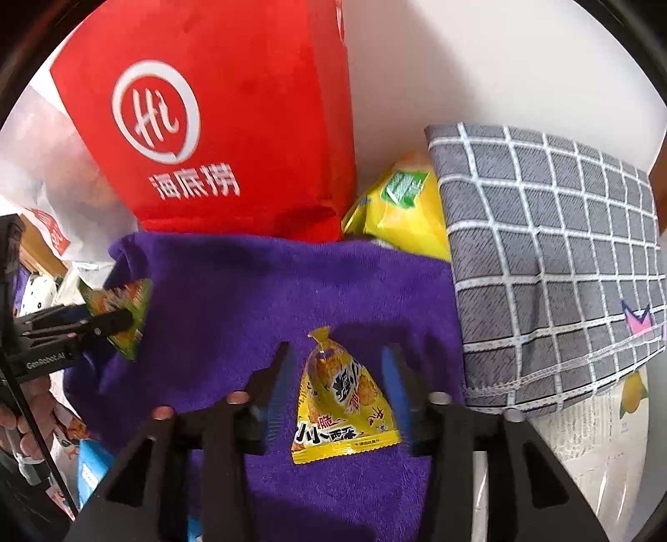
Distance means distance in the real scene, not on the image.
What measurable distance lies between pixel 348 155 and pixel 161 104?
15.5 centimetres

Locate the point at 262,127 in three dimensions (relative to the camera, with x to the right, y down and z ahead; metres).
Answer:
(-0.043, -0.088, 0.121)

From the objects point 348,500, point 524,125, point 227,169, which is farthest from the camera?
point 524,125

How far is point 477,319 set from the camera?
0.454 feet

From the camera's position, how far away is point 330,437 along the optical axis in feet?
0.40

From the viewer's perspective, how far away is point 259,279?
20.9 cm

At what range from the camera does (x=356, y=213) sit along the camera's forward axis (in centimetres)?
19.5

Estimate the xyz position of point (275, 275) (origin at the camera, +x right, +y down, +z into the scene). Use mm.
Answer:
(-52, -7, 206)

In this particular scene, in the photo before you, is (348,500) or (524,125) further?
(524,125)

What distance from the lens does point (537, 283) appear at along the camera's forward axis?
14.1cm

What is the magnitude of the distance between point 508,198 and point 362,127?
154 millimetres

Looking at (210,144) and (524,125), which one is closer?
(210,144)

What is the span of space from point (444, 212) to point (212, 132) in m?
0.16

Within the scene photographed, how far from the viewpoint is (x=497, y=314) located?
5.30 inches

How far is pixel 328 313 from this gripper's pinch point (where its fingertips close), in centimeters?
6.2

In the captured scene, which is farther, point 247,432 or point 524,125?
point 524,125

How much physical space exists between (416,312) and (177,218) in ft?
0.73

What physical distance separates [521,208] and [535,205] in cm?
1.8

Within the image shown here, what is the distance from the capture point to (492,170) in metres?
0.16

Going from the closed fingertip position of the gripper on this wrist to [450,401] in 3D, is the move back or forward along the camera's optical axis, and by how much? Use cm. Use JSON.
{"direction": "back", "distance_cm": 5.7}

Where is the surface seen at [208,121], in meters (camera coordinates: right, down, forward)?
(-0.077, -0.096, 0.115)

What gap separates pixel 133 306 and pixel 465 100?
35.1 cm

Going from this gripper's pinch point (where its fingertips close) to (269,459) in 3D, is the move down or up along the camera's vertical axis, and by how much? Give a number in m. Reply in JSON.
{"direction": "down", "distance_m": 0.081}

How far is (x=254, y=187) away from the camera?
16.1 centimetres

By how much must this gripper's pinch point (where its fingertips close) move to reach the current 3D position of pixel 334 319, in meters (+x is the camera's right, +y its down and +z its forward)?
(-0.004, -0.010, 0.057)

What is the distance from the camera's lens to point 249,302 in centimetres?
20.2

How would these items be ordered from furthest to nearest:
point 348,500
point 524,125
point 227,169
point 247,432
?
point 524,125 > point 227,169 > point 348,500 > point 247,432
